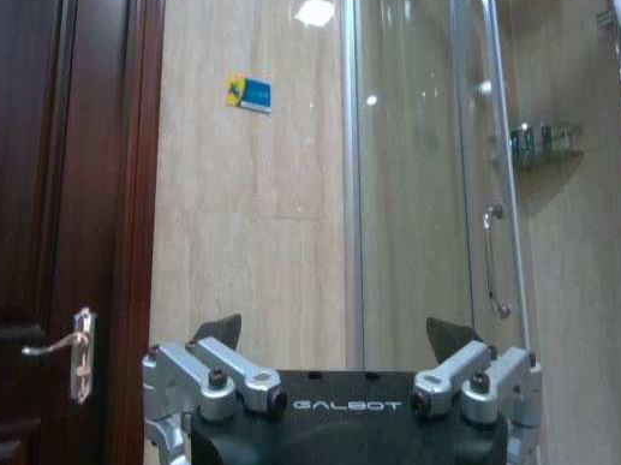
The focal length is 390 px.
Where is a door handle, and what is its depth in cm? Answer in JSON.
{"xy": [82, 340], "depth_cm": 83.5}
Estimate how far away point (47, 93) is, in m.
0.882
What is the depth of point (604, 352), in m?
1.268
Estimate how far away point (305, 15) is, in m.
1.142
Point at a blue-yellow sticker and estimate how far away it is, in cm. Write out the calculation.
Location: (250, 94)
Edges: (227, 89), (270, 97)
Span in the image = sqrt((270 - 227)^2 + (97 - 89)^2) = 44 px
Real span ≈ 11.6 cm
Depth = focal length * real span / span in the image = 390 * 11.6 / 44 = 102.8 cm
